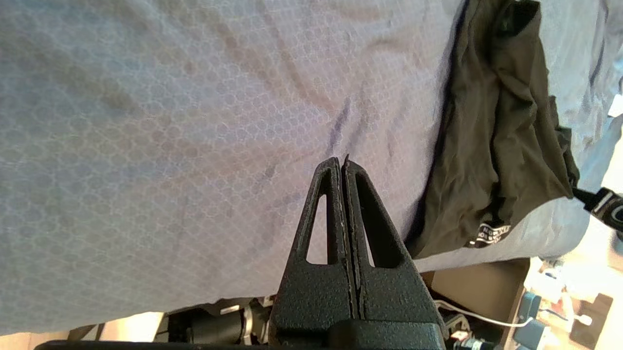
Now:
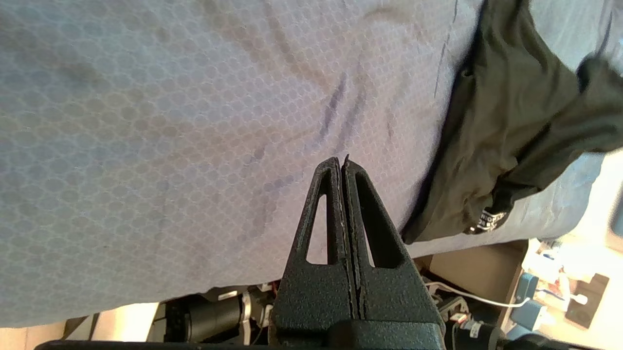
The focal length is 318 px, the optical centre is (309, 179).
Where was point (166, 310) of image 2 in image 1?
[168, 324]
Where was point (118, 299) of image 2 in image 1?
[135, 306]
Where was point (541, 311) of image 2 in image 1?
[545, 332]
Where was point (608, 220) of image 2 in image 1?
[610, 240]
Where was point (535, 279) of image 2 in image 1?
[538, 298]
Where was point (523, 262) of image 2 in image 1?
[525, 281]
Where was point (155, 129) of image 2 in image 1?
[179, 150]
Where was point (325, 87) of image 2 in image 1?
[331, 111]
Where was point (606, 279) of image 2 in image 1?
[610, 299]
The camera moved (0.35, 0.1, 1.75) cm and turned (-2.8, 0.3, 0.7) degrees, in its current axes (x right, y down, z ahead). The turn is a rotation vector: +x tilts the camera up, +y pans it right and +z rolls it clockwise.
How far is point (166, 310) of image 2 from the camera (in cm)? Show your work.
In image 1: (168, 324)
Lens distortion: small
With the camera's turn undone = (168, 324) rotated by (2.8, -0.3, -0.7) degrees = (171, 308)
Disparity in x = 171 - 166 = 5 px, too small to triangulate
Depth by eye ~ 67.1 cm
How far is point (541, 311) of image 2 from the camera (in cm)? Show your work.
In image 1: (545, 332)
Lens distortion: small
With the camera's turn undone = (545, 332) rotated by (2.8, -0.3, -0.7) degrees = (539, 310)
Disparity in x = 539 - 541 = -2 px, too small to triangulate
Depth by eye ~ 116.9 cm
